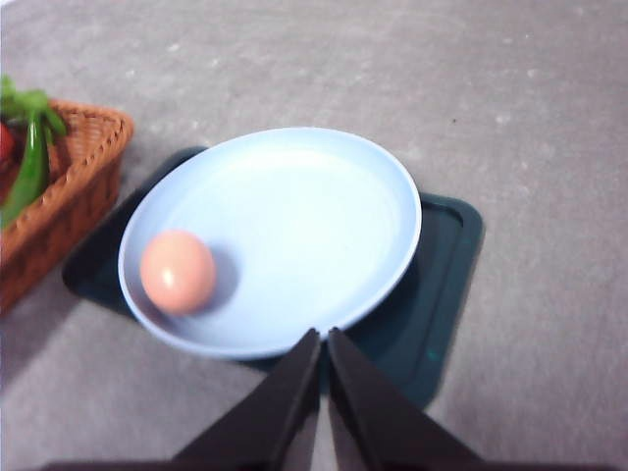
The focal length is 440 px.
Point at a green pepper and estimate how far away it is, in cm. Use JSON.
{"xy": [29, 185], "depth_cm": 34.4}
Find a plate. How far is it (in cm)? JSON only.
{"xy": [306, 213], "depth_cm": 32.4}
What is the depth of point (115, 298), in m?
0.29
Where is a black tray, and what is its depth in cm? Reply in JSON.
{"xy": [404, 336], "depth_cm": 25.4}
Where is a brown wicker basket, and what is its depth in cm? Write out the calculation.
Position in the image: (81, 193)
Edge pixels: (32, 285), (100, 107)
Size in the image = sqrt((100 - 32)^2 + (285 - 107)^2) = 191 px
True size: about 14.4 cm
Distance = focal length * true size / size in the image = 440 * 14.4 / 191 = 33.2 cm
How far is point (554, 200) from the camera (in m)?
0.32
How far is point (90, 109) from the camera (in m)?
0.35
